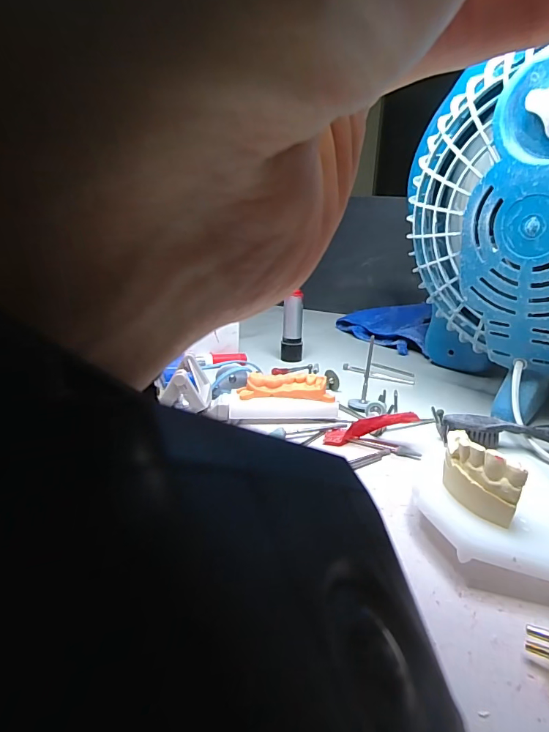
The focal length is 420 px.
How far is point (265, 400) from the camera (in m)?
0.234
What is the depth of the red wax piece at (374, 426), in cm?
22.7
